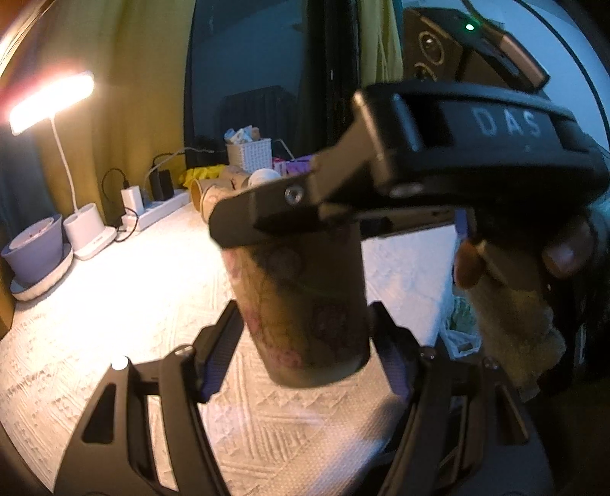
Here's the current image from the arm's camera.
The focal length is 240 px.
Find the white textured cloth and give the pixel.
114,305
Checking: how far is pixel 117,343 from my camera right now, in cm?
Roughly 16.5 cm.
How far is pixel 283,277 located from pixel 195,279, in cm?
Somewhere around 22.5 cm.
